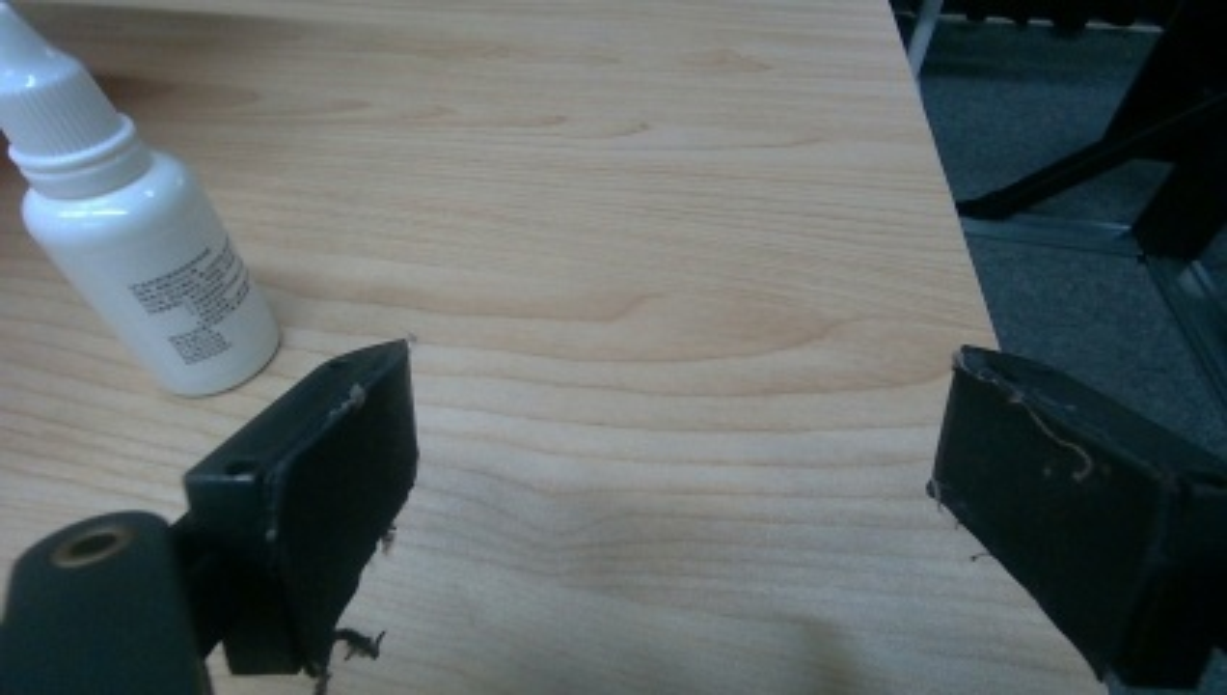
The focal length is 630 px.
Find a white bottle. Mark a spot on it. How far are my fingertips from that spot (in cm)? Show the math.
Where the fingertips would meet: at (662, 383), depth ≈ 11.2 cm
White bottle: at (117, 209), depth ≈ 12.0 cm
Ahead = object depth − fingertip depth = 12.0 − 11.2 = 0.8 cm
Right of the fingertips ≈ -10.4 cm
Down from the fingertips ≈ -3.3 cm
Distance = √(ahead² + right² + down²) = √(0.8² + (-10.4)² + (-3.3)²) = 10.9 cm
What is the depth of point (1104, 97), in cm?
143.1
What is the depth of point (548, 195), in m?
0.213
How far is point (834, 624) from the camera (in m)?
0.115
